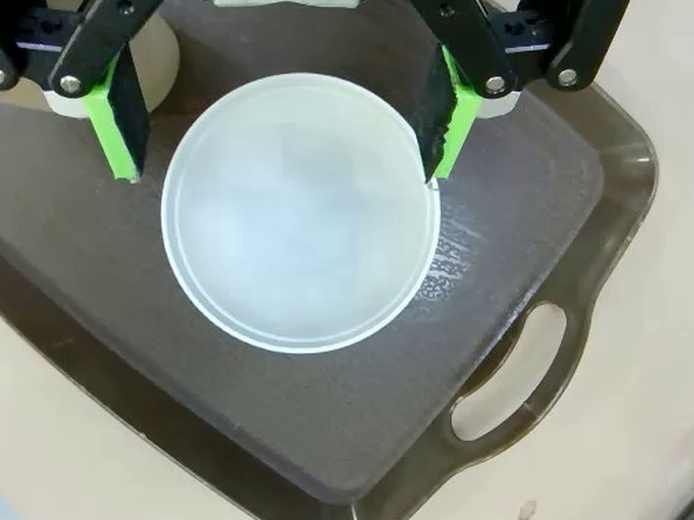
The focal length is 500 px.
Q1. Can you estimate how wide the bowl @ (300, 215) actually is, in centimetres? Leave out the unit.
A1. 11.4

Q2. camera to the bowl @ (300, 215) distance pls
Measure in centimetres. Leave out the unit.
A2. 22.0

